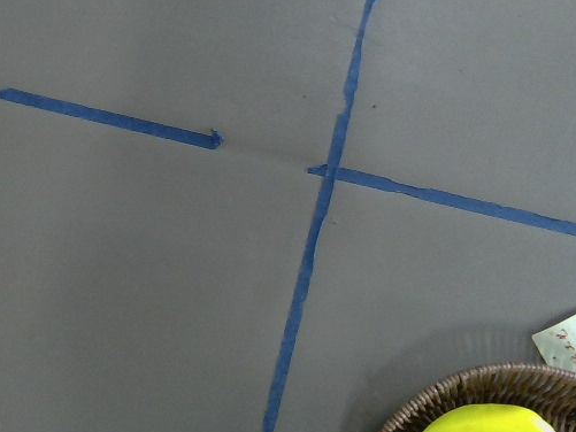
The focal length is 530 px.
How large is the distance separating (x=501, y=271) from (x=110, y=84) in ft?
1.087

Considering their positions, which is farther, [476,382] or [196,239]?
[196,239]

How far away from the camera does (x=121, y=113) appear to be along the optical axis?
0.404 m

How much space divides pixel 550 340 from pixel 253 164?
0.257 metres

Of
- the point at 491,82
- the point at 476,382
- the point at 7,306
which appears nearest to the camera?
the point at 476,382

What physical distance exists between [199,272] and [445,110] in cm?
22.7

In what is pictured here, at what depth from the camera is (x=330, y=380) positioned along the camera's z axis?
398 mm

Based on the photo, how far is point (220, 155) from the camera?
405 millimetres

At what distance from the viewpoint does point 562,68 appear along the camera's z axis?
0.420 m

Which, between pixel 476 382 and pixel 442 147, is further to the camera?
pixel 442 147

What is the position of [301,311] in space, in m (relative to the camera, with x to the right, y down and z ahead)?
(0.010, 0.072, 0.400)

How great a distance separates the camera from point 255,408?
0.395 m

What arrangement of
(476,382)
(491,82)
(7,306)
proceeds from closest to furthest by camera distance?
(476,382)
(7,306)
(491,82)

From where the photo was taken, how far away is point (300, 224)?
40.4cm

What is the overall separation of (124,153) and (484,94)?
282 mm

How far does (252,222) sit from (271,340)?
9.0 cm

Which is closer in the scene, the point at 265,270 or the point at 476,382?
the point at 476,382

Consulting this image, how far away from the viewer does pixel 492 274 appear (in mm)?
408

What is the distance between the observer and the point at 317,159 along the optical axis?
408mm

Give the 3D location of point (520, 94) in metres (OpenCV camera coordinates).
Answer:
(0.181, -0.095, 0.417)

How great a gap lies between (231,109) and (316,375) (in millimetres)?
211

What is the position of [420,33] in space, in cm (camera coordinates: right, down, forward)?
(10.3, -14.3, 41.7)

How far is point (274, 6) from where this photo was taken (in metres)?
0.414
